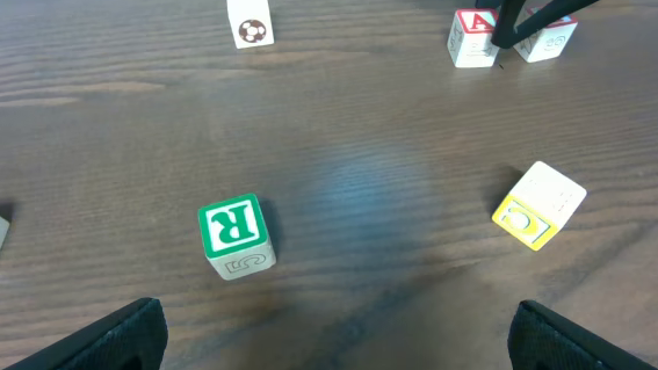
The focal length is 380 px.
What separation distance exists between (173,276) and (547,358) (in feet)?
0.591

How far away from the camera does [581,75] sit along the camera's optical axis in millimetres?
282

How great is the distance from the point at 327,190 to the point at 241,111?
0.297 feet

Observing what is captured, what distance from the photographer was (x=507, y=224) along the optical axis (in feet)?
0.684

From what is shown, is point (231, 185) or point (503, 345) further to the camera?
point (231, 185)

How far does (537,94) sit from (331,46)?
0.161 meters

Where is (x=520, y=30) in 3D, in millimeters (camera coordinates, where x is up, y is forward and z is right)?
(105, 253, 130)

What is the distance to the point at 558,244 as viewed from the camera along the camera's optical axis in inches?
8.17

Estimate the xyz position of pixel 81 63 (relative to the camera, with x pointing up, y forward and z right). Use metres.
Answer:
(0.097, 0.301, -0.197)

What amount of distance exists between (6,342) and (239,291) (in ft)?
0.377

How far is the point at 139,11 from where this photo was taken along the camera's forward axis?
0.339 m

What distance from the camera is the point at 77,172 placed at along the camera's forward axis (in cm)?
24.2

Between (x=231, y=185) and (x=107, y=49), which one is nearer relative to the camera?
(x=231, y=185)

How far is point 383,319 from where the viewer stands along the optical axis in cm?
18.8

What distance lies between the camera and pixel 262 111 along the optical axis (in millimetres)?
268

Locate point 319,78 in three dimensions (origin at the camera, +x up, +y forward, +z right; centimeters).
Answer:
(8.1, 28.6, -0.7)

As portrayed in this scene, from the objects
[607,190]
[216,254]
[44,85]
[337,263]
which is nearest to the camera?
[216,254]

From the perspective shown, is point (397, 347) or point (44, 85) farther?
point (44, 85)

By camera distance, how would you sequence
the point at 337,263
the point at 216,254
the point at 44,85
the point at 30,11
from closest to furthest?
the point at 216,254, the point at 337,263, the point at 44,85, the point at 30,11

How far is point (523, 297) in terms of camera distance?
0.630 feet

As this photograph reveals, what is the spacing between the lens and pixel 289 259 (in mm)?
207

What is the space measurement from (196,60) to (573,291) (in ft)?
0.980

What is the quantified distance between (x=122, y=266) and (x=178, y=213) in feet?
0.132
